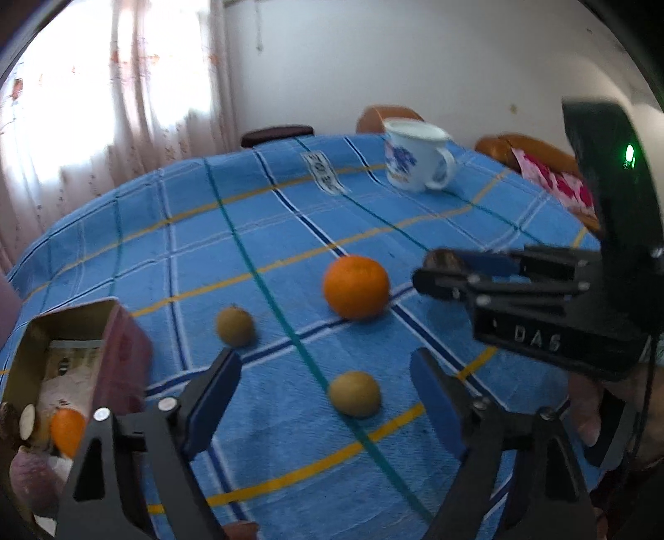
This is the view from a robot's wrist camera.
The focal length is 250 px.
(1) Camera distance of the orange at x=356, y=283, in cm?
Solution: Its depth is about 16 cm.
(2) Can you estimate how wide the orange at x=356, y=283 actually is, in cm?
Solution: Roughly 4 cm.
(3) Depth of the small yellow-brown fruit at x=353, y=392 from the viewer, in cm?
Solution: I'd say 12 cm.
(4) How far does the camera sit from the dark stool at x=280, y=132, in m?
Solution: Roughly 1.71 m.
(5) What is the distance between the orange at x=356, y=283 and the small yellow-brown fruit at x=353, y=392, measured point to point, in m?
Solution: Straight line: 0.07 m.
